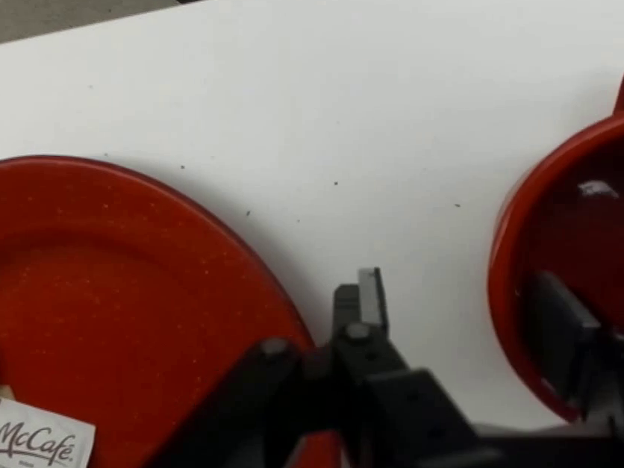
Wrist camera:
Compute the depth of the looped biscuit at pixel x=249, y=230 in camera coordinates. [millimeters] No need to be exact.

No looped biscuit in view, so I can't say.

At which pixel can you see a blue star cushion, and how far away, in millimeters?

I can't answer that: there isn't a blue star cushion in the photo.

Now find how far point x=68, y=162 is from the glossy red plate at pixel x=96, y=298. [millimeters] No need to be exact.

Around 68 mm

